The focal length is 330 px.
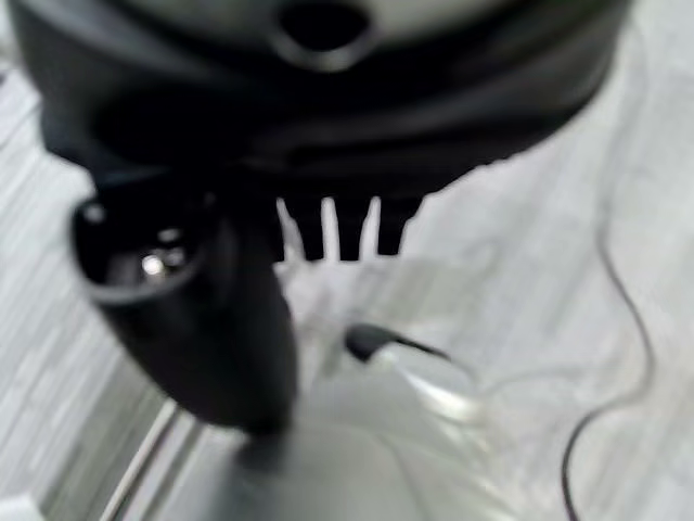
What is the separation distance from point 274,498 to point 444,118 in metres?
0.19

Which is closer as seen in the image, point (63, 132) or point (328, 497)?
point (63, 132)

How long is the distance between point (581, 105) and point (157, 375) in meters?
0.09

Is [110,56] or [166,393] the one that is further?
[166,393]

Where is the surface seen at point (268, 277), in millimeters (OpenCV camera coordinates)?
(-14, 1, 62)

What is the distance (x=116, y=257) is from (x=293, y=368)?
4.3 centimetres

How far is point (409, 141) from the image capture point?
0.160 feet

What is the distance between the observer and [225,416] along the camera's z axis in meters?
0.07

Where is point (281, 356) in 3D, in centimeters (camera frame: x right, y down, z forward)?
(-1.4, 1.8, 7.0)

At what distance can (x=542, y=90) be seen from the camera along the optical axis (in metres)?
0.05

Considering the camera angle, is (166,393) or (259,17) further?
(166,393)

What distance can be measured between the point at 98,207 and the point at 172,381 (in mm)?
32

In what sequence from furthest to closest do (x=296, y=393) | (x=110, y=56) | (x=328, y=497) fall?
(x=328, y=497) → (x=296, y=393) → (x=110, y=56)

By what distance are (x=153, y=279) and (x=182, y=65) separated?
0.03 meters

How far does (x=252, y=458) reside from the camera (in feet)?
0.64

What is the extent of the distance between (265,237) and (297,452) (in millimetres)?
173

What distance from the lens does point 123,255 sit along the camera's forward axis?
0.173 ft

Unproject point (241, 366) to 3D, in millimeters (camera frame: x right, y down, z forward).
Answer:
(-20, 18, 63)

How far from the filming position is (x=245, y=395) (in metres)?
0.07

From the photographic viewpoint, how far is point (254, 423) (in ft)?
0.25

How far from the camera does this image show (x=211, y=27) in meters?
0.04

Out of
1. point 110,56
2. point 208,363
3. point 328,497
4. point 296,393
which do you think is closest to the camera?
point 110,56

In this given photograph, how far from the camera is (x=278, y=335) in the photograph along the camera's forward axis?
2.65 inches
